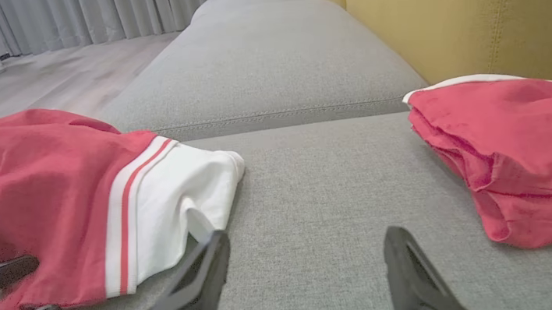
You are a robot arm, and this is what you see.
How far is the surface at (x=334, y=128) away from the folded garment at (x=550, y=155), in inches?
Approximately 8.3 inches

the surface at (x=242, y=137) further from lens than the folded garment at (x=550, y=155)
Yes

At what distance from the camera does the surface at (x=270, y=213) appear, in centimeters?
Approximately 25.3 centimeters

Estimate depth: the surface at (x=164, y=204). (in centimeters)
Approximately 22.9 centimeters

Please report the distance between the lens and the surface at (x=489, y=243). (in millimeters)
Approximately 203 millimeters

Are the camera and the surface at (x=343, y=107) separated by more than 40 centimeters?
Yes

